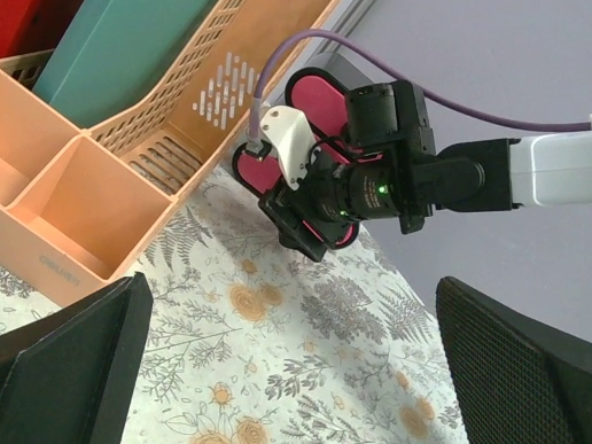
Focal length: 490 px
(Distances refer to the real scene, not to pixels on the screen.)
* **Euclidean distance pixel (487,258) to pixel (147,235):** 24 inches
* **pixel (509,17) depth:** 31 inches
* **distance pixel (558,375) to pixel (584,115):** 30 inches
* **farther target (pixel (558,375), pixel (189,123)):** pixel (189,123)
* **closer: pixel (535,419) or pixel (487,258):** pixel (535,419)
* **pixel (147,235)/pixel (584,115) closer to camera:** pixel (147,235)
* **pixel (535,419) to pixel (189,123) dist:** 23 inches
